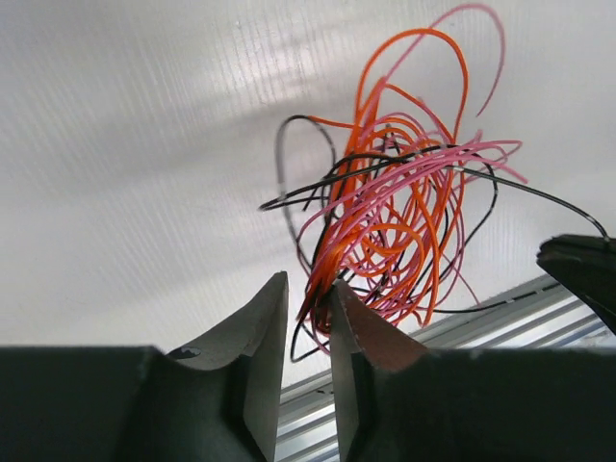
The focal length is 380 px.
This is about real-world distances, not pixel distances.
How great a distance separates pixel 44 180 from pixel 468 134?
26.1 centimetres

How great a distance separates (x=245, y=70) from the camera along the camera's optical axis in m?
0.203

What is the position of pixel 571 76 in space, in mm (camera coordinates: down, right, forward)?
(-116, 196, 258)

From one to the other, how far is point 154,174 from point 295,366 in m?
0.183

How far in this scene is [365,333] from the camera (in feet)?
0.278

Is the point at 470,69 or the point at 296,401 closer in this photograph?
the point at 470,69

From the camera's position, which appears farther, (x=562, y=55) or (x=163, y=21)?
(x=562, y=55)

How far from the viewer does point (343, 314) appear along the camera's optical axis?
0.319 feet

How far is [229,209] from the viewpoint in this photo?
232 millimetres

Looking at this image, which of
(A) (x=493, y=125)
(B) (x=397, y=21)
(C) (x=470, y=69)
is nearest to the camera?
(B) (x=397, y=21)

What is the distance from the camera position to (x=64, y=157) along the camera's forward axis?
0.647ft

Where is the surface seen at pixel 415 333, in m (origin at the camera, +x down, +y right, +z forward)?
(0.082, 0.103, 0.323)

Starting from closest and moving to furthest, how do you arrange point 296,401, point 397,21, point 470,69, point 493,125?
point 397,21
point 470,69
point 493,125
point 296,401

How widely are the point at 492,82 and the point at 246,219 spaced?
187mm

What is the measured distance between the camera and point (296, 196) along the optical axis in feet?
0.789

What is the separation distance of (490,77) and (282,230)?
0.171 metres

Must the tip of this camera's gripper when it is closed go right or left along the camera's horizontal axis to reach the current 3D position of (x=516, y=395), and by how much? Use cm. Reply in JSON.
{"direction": "right", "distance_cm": 1.9}

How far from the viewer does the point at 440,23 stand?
0.220 meters

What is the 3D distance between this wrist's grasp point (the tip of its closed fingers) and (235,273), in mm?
110

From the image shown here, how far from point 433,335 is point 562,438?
1.073 feet

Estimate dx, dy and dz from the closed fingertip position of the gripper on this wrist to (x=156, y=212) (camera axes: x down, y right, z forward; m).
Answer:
(-0.033, -0.081, 0.072)

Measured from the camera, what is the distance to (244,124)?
214mm

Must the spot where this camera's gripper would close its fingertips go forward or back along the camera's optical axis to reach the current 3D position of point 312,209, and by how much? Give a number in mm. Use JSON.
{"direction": "forward", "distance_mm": 98}

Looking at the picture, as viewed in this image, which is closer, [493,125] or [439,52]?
[439,52]

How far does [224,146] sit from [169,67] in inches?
1.91

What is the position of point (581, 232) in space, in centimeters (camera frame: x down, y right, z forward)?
(-0.6, 25.6, 32.5)

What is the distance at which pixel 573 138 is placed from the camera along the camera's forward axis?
280mm
